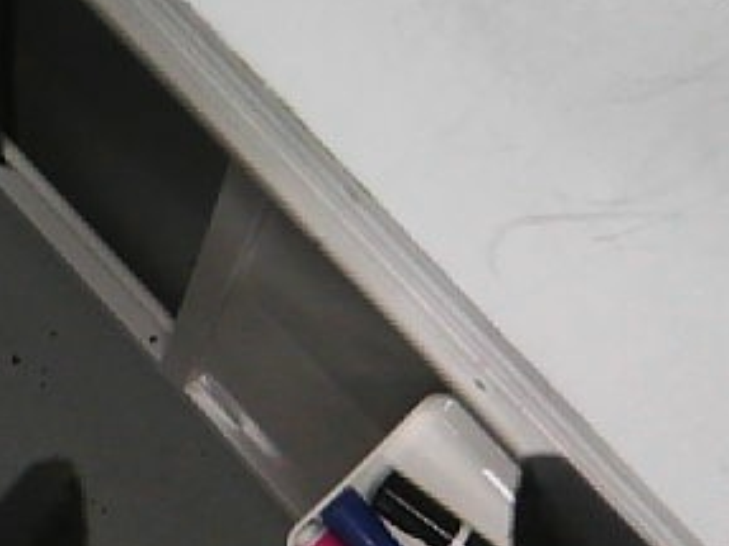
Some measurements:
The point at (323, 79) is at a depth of 31 cm.
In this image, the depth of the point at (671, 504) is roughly 31 cm.
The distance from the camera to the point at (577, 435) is 31 cm.
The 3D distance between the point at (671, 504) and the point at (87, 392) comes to 88 cm.
